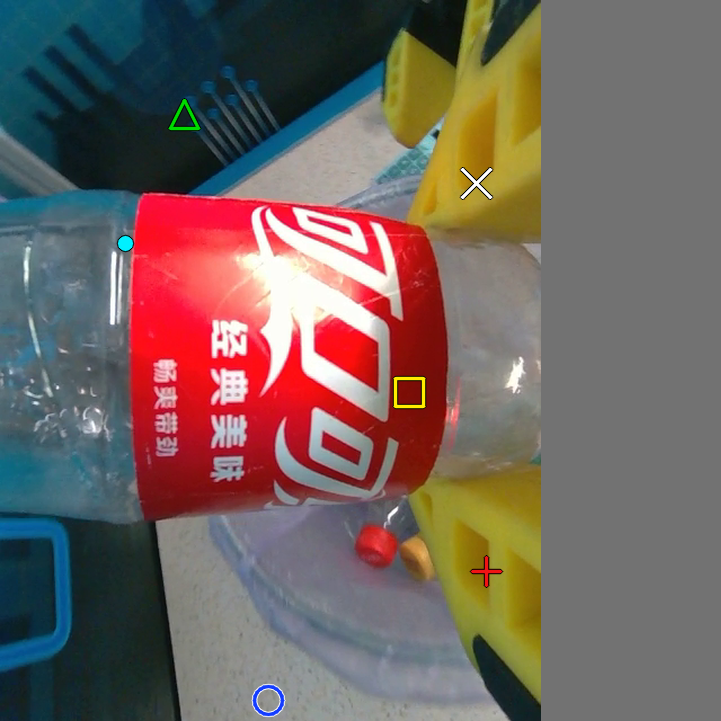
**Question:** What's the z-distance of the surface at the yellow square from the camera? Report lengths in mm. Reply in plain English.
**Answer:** Roughly 67 mm from the viewpoint.

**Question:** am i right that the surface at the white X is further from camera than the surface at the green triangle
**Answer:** no

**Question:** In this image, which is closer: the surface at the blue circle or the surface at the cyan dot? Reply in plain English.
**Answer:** The surface at the cyan dot is closest.

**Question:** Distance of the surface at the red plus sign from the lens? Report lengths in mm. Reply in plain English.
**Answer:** That's 71 mm.

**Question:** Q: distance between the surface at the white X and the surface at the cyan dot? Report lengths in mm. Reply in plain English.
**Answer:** About 53 mm apart.

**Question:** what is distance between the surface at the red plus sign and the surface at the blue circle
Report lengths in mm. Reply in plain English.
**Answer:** 532 mm

